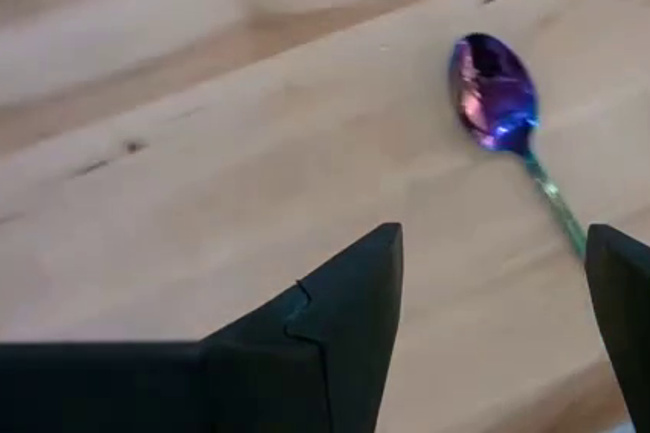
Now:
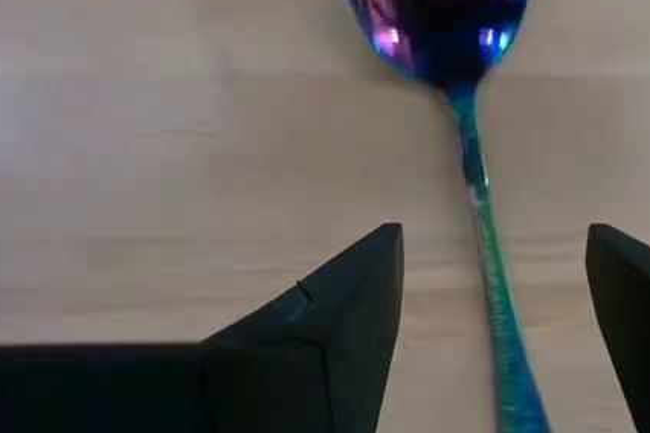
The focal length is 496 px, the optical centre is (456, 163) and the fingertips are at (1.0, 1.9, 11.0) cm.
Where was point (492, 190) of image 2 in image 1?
[557, 191]
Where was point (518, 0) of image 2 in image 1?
[533, 93]
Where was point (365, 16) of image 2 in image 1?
[471, 134]
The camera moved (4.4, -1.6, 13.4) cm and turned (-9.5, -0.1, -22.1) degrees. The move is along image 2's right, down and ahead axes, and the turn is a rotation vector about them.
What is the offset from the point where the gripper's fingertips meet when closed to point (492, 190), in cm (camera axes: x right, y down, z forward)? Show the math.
In image 1: (557, 191)
Lens distortion: small
Corrected for the turn = (557, 191) rotated by (9.5, 0.1, 22.1) degrees = (555, 147)
Disparity in x = 555 - 492 = 63 px
Pixels from centre = 555 - 456 = 99 px
Depth = (focal length * move right - pixels from centre * move ahead) / disparity = (496 * 4.4 - 99 * 13.4) / 63 = (2182.4 - 1326.6) / 63 = 855.8 / 63 = 13.6 cm
Right of the camera = (x - centre x) * depth / focal length = (492 - 456) * 13.6 / 496 = 1.0 cm
Down from the camera = (y - centre y) * depth / focal length = (190 - 163) * 13.6 / 496 = 0.7 cm
Offset = (right, down, depth) - fingertips = (1.0, 0.7, 13.6) - (1.0, 1.9, 11.0) = (0.0, -1.2, 2.6) cm
If I closed now, would that point be between the fingertips? no
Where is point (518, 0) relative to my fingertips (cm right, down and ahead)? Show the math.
In image 1: (533, 93)
Lens distortion: small
Corrected for the turn = (533, 93) rotated by (9.5, 0.1, 22.1) degrees = (574, 44)
Disparity in x = 574 - 518 = 56 px
Pixels from centre = 574 - 456 = 118 px
Depth = (focal length * move right - pixels from centre * move ahead) / disparity = (496 * 4.4 - 118 * 13.4) / 56 = (2182.4 - 1581.2) / 56 = 601.2 / 56 = 10.7 cm
Right of the camera = (x - centre x) * depth / focal length = (518 - 456) * 10.7 / 496 = 1.3 cm
Down from the camera = (y - centre y) * depth / focal length = (0 - 163) * 10.7 / 496 = -3.5 cm
Offset = (right, down, depth) - fingertips = (1.3, -3.5, 10.7) - (1.0, 1.9, 11.0) = (0.3, -5.4, -0.3) cm
If I closed now, would that point be between the fingertips? no
